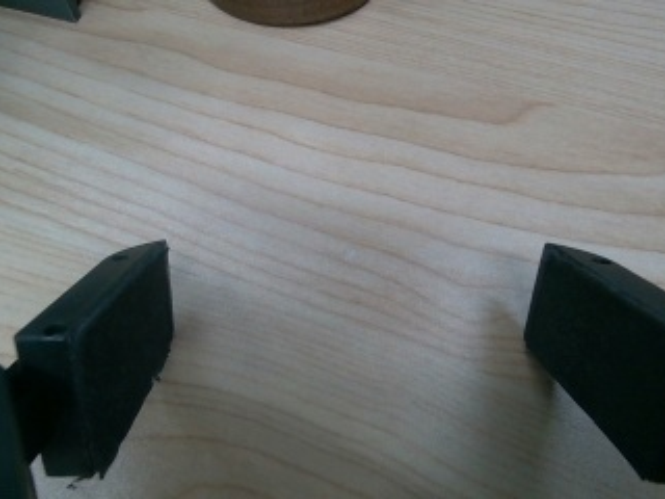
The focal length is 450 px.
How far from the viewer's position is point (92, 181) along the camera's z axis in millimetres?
120

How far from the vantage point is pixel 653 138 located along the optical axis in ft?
0.444

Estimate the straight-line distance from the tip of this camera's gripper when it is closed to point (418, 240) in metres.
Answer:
0.022

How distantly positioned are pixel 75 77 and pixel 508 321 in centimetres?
14.5

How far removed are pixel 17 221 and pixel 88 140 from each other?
30 mm

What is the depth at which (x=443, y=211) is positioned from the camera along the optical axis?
12.1cm

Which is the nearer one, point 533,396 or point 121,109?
point 533,396

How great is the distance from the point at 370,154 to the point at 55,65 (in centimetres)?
10.6

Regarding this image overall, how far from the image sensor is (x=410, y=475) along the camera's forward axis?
0.092 m

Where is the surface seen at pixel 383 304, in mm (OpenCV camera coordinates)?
(12, 13, 108)

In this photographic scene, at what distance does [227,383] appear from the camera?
0.322ft

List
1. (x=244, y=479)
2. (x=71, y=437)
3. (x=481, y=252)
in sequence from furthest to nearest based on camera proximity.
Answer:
(x=481, y=252) > (x=244, y=479) > (x=71, y=437)

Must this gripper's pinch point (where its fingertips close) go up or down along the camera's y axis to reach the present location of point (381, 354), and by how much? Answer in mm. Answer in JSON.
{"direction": "down", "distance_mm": 17}

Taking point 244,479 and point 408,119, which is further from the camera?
point 408,119

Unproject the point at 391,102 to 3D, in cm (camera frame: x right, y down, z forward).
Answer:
(1.8, -4.4, 13.8)

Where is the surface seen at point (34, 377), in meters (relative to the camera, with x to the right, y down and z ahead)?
(-0.039, 0.017, 0.057)

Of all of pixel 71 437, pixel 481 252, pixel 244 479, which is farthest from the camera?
pixel 481 252

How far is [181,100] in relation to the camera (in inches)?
5.31

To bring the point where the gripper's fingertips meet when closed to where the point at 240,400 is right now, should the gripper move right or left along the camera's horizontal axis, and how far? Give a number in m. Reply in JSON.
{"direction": "left", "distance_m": 0.022}

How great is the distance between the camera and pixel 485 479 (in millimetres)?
93

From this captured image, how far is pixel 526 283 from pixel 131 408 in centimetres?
9.1

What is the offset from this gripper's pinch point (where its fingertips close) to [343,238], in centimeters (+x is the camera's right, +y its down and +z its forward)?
(0.1, -0.9, 0.3)

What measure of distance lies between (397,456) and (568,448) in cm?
3.5

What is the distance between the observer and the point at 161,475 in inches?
3.52

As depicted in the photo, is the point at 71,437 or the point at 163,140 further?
the point at 163,140

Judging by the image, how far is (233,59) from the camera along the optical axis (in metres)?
0.144

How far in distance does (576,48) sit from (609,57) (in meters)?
0.010
